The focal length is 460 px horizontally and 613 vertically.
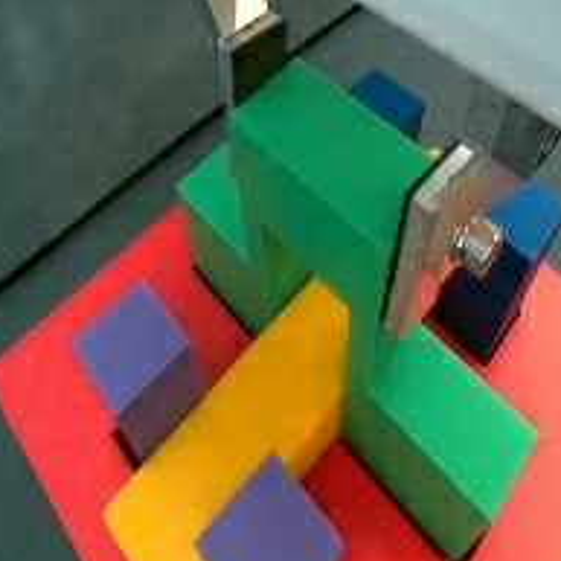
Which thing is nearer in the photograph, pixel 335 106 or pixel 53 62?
pixel 335 106

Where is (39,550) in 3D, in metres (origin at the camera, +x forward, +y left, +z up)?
(0.227, 0.122, -0.103)

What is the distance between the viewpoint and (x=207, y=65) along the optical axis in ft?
1.224

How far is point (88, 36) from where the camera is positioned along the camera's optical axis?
1.079 ft

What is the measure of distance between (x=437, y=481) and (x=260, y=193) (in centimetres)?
9.3

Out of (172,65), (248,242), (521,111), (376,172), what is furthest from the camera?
(172,65)

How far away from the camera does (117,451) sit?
0.193 meters

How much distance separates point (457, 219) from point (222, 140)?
29.0 centimetres

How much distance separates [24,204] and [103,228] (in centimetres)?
5.0

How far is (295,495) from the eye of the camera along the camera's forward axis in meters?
0.127

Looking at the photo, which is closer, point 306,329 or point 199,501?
point 199,501

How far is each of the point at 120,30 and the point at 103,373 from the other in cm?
25.4

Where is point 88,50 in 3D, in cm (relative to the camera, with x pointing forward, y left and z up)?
(32.9, 13.4, 12.0)

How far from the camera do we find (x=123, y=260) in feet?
0.799

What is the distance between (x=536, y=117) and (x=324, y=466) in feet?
0.438

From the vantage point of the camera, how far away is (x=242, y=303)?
0.214m

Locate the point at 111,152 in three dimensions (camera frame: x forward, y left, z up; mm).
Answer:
(338, 122, 69)

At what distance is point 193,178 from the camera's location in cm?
21.1

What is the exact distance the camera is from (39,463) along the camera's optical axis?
0.192m

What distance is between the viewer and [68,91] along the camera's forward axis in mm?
323

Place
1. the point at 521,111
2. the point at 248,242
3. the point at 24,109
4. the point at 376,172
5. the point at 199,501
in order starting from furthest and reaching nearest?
the point at 24,109
the point at 248,242
the point at 199,501
the point at 376,172
the point at 521,111

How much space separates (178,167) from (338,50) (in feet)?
0.572

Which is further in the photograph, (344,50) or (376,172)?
(344,50)
